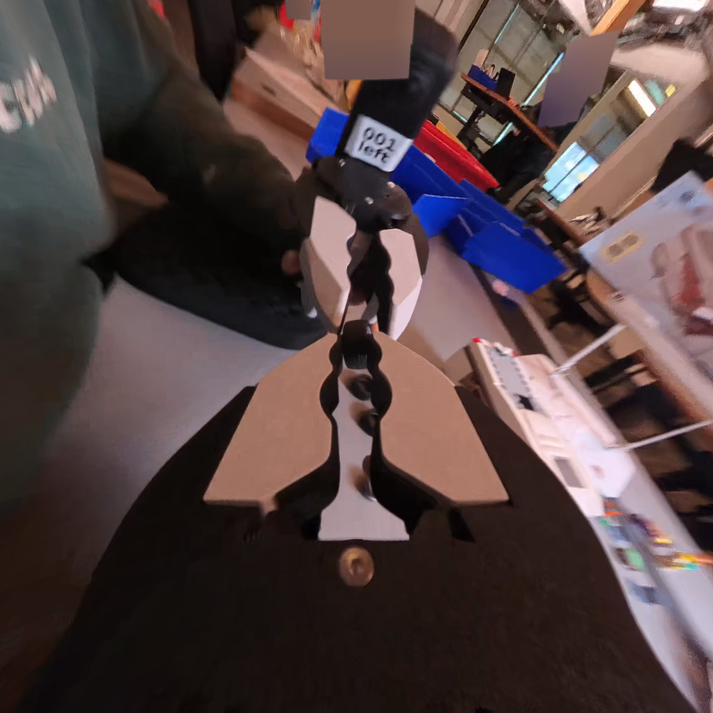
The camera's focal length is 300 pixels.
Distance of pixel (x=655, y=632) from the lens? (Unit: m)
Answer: 0.293 m.
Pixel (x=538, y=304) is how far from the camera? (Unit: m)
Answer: 3.553 m.
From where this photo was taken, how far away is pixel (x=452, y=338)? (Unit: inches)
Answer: 17.1 in.
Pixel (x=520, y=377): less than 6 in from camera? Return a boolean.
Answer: False
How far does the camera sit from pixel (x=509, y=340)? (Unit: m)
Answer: 0.545 m.
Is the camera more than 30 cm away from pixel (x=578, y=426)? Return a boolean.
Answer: True
